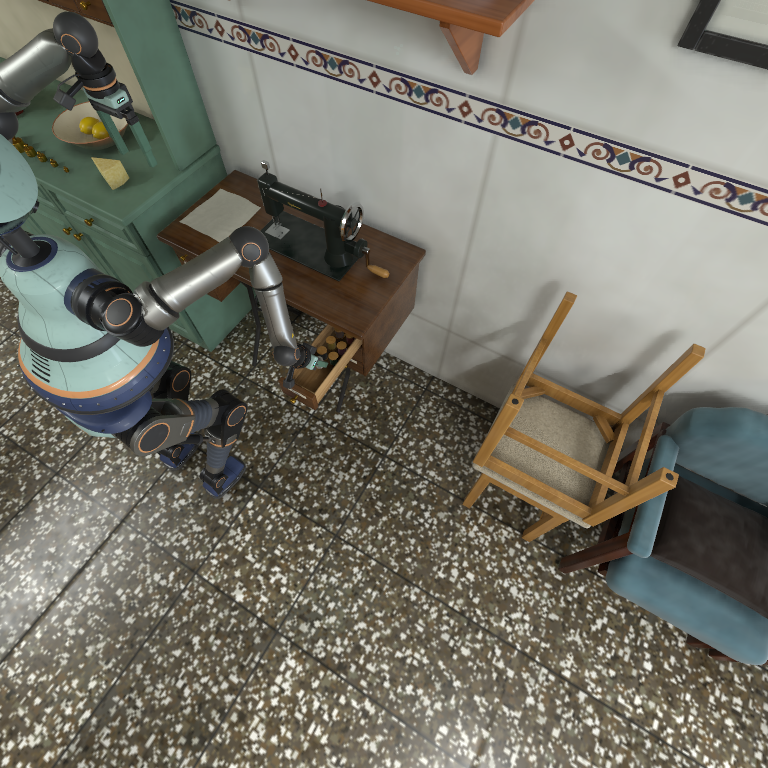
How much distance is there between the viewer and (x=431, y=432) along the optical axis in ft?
6.700

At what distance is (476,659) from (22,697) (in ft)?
5.273

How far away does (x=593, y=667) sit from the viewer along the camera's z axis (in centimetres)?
160.0

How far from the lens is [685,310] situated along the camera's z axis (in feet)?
3.981

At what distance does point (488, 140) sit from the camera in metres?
1.132

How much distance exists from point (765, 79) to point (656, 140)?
0.610ft

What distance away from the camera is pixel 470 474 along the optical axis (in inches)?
76.63

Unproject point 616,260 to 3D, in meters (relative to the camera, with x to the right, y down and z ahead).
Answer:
(0.638, -0.339, 1.205)

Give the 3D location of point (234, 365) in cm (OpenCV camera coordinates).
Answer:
(-75.1, -9.3, 220.6)

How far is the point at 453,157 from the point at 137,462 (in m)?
1.779

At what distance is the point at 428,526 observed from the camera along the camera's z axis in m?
1.835

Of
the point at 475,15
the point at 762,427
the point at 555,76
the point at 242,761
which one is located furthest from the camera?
the point at 242,761

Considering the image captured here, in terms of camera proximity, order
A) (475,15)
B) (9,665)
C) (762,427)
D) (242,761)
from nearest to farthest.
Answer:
(475,15)
(762,427)
(242,761)
(9,665)

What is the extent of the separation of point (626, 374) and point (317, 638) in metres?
1.465

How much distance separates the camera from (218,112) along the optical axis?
1.555m

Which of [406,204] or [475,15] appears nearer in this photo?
[475,15]

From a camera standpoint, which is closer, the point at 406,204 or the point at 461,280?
the point at 406,204

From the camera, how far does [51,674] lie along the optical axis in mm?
1569

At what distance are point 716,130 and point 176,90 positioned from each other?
60.39 inches

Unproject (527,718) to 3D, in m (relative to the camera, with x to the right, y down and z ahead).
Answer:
(0.498, 1.161, 1.524)

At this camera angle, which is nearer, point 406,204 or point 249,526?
point 406,204

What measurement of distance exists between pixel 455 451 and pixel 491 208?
1088 millimetres

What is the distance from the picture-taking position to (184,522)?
1.831m
